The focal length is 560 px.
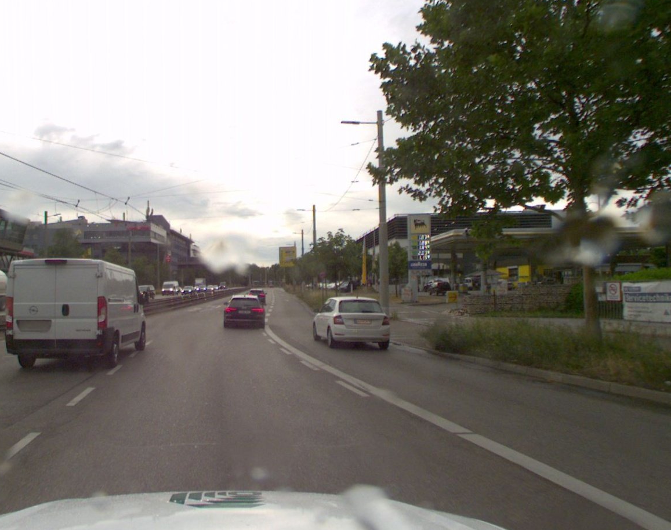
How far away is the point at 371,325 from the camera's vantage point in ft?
50.5

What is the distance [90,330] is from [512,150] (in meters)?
8.63

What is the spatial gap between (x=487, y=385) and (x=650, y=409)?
2.40m

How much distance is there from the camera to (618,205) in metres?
11.3

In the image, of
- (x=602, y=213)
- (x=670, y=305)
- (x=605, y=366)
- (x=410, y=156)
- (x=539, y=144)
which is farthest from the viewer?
(x=670, y=305)

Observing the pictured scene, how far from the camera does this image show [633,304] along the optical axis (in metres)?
19.6

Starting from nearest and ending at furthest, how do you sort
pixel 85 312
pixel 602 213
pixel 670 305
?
pixel 85 312 → pixel 602 213 → pixel 670 305

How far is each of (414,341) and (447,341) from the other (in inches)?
168

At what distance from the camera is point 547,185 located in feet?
50.6

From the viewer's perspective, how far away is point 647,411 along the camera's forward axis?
28.0 feet

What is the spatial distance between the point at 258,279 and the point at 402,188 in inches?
350

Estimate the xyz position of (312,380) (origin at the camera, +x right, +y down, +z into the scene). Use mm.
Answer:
(-507, 2024, 10047)

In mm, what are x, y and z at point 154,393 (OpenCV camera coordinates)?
(-2911, 2026, 8501)

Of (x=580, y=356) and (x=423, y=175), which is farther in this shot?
(x=423, y=175)

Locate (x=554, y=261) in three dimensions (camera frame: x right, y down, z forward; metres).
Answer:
(26.03, -0.27, 79.01)

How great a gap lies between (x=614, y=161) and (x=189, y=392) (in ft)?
26.9

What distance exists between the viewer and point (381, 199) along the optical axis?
31.7 m

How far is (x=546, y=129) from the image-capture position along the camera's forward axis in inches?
430

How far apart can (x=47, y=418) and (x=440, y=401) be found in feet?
17.8

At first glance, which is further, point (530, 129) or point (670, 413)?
point (530, 129)

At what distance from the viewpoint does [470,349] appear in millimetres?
14685

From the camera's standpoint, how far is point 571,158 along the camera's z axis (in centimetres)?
1094

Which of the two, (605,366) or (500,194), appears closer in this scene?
(605,366)
